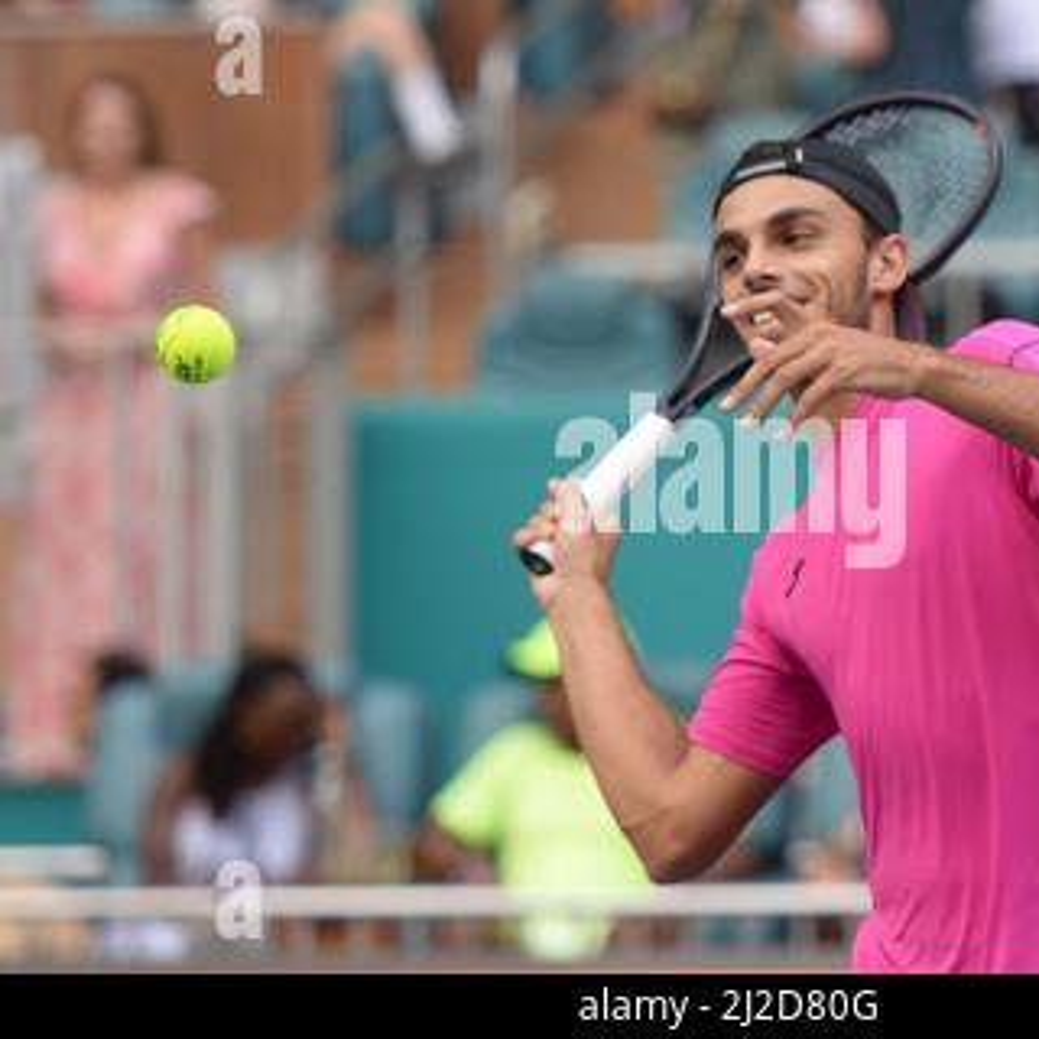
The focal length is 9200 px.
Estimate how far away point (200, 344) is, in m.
10.023
